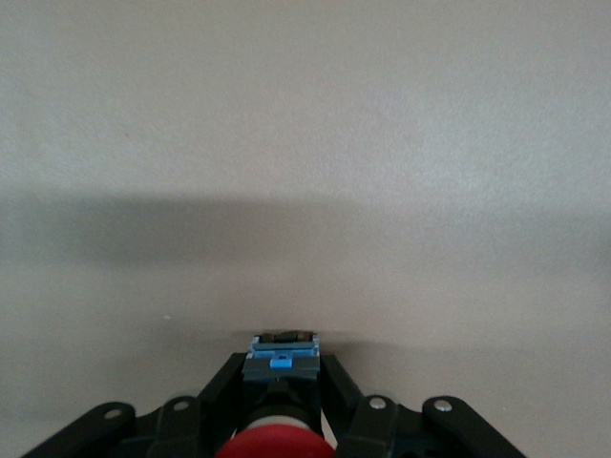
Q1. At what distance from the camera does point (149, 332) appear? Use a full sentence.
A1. Looking through the camera, point (149, 332) is about 0.175 m away.

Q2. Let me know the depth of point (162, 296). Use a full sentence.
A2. The camera's distance to point (162, 296) comes out to 0.173 m.

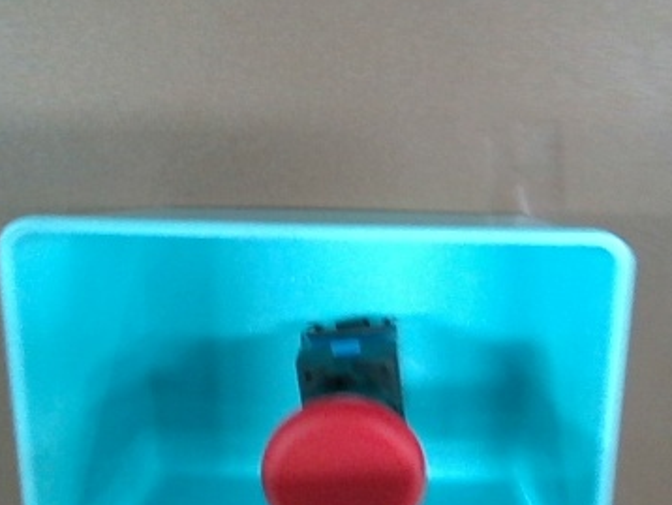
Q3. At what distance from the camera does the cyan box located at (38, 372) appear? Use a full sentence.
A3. Looking through the camera, the cyan box located at (38, 372) is about 0.179 m away.

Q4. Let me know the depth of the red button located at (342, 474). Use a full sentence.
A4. The camera's distance to the red button located at (342, 474) comes out to 0.172 m.

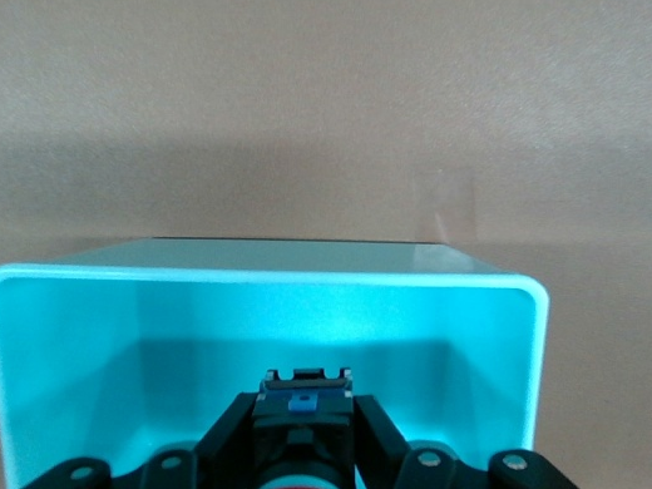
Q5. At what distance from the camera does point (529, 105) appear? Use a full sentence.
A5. Looking through the camera, point (529, 105) is about 0.177 m away.

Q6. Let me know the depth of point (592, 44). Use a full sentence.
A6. The camera's distance to point (592, 44) comes out to 0.172 m.

